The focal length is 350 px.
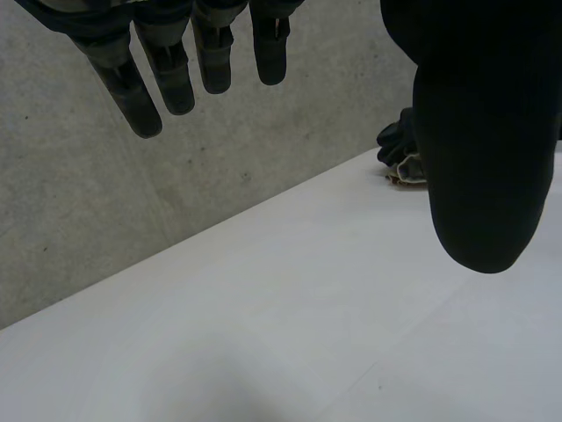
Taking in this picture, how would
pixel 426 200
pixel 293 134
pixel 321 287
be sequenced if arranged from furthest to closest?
pixel 293 134
pixel 426 200
pixel 321 287

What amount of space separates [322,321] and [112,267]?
49.0cm

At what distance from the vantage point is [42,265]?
0.617 metres

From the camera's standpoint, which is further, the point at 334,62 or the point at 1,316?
the point at 334,62

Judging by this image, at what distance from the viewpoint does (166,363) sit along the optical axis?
0.378m

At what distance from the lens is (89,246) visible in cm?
65.3

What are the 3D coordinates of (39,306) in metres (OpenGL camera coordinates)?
(-0.443, -0.169, -0.623)

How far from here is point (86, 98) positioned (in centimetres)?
61.3

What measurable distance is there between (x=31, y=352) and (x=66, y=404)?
17.9 cm

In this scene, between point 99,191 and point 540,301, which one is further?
point 99,191

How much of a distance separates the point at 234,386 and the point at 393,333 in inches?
6.24

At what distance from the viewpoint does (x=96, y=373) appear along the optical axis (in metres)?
0.399

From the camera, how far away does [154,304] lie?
513mm

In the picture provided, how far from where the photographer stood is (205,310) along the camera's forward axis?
17.88 inches

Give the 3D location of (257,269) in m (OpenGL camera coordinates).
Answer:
(-0.036, -0.083, -0.519)

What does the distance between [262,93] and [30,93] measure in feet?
1.469

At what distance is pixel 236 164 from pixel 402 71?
61.6 centimetres

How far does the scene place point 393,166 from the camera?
2.250 feet

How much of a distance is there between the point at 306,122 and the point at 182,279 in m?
0.513

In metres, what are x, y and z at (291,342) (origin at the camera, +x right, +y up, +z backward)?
(0.010, -0.133, -0.355)

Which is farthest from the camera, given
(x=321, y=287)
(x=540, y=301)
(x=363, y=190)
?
(x=363, y=190)

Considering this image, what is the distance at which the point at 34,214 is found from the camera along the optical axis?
599 mm

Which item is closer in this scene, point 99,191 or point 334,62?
point 99,191
